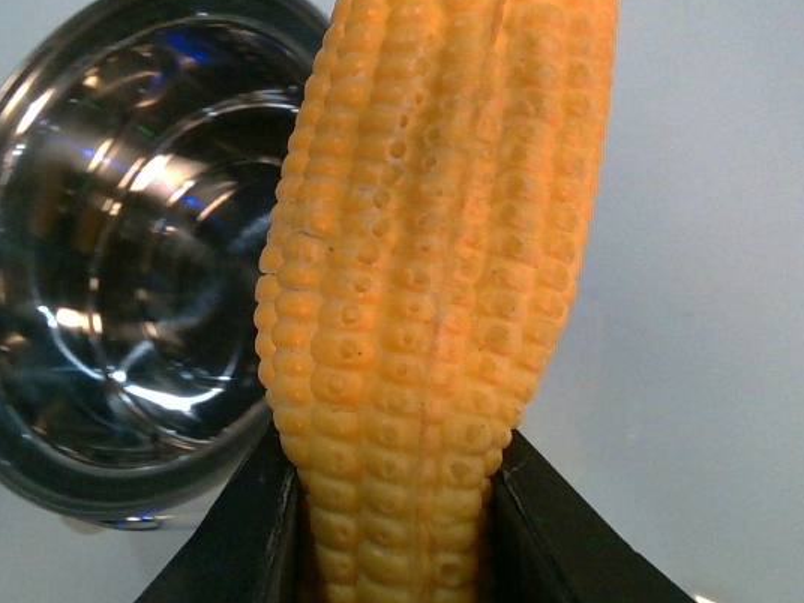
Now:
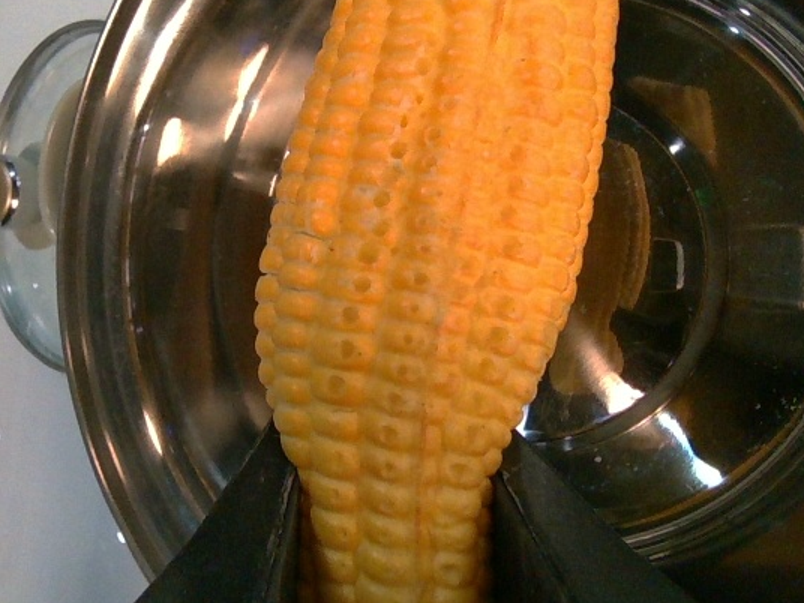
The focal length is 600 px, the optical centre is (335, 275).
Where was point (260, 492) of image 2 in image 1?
on the gripper
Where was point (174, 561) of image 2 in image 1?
on the gripper
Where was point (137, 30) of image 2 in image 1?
[22, 100]
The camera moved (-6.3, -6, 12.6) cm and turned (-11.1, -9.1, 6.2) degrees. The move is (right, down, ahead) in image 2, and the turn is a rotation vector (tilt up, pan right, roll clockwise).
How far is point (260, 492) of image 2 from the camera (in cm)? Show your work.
Match in image 1: it moves with the camera, so can't triangulate
Depth ≈ 7.0 cm
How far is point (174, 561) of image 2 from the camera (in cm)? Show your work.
Match in image 1: it moves with the camera, so can't triangulate
Depth ≈ 6.4 cm
